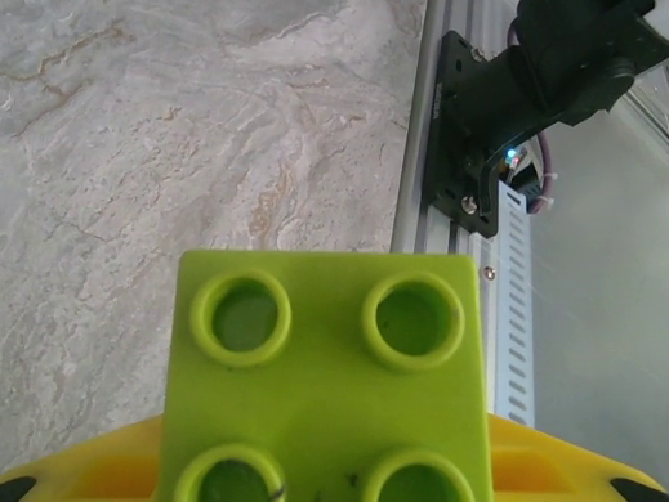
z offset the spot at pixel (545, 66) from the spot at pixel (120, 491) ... 26.3 centimeters
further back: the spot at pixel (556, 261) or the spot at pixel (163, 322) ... The spot at pixel (556, 261)
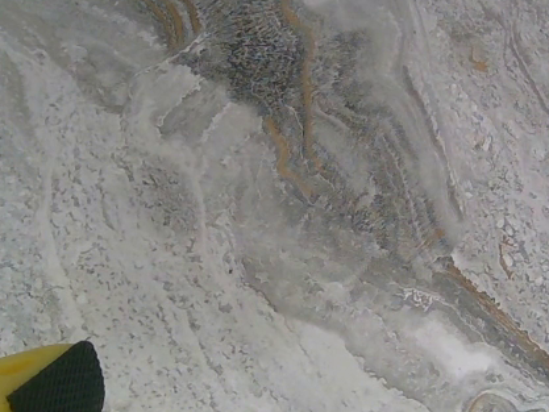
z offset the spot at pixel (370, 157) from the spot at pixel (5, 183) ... 2.6 centimeters
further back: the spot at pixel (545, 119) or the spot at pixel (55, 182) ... The spot at pixel (545, 119)
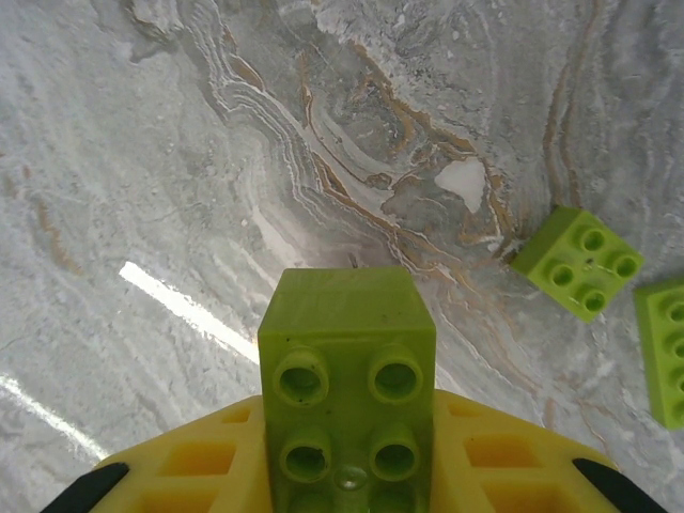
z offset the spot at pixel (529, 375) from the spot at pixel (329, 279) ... 8.6 centimeters
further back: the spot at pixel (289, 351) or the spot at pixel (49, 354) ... The spot at pixel (49, 354)
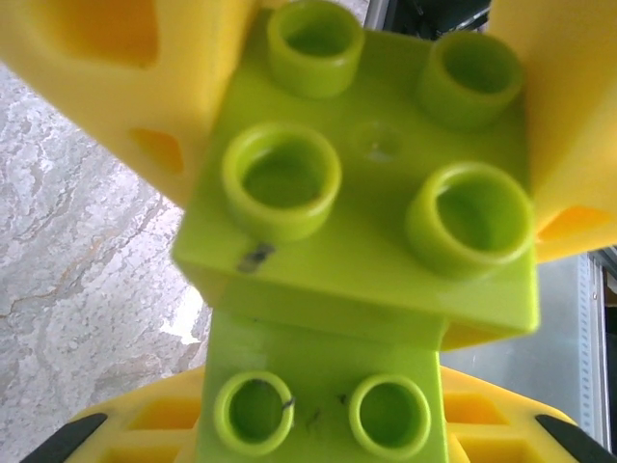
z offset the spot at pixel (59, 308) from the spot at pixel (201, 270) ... 11.4 centimeters
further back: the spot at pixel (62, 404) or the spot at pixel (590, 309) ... The spot at pixel (590, 309)
